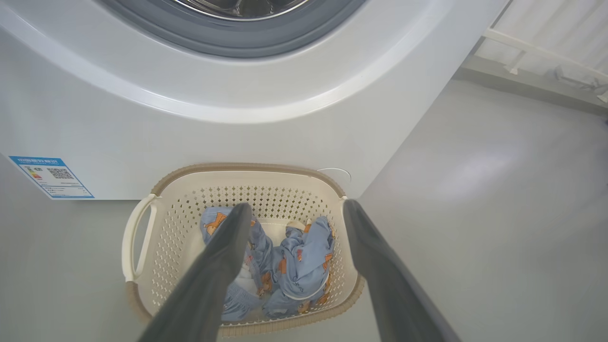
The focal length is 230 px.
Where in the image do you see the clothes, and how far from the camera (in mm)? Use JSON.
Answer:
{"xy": [299, 256], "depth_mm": 346}

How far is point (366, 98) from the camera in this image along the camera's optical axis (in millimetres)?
316

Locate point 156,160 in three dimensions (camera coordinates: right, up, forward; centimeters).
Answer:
(-22.3, 3.5, 34.8)

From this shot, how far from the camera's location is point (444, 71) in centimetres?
30.0

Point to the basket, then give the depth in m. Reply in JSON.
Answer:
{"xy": [247, 166], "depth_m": 0.381}

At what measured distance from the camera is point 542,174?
2.849 ft

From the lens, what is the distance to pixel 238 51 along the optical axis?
0.260 metres

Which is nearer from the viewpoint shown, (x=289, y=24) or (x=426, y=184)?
(x=289, y=24)

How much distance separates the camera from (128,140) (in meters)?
0.309

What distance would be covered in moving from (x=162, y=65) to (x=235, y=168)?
0.559ft

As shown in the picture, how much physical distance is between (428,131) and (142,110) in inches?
34.74

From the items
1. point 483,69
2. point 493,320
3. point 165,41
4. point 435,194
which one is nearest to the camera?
point 165,41

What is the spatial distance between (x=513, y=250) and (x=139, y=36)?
0.878 metres

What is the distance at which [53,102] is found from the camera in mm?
248

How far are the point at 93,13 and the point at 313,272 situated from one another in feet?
1.266

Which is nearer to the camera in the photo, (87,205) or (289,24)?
(289,24)

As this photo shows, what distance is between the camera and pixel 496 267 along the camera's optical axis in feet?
1.813

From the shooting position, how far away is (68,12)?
0.202 m

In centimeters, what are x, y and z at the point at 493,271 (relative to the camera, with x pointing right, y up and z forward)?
(45.2, -21.0, 54.2)
